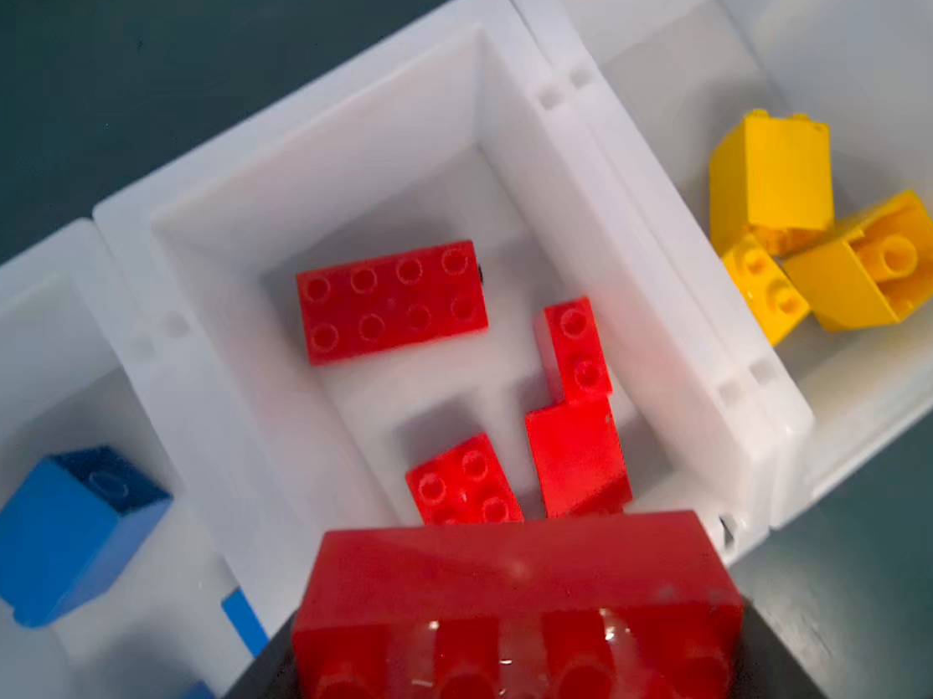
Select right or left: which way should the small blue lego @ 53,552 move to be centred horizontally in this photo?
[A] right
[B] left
A
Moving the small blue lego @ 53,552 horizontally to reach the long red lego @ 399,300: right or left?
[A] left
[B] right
B
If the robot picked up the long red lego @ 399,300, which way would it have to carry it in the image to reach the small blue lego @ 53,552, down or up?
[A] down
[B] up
A
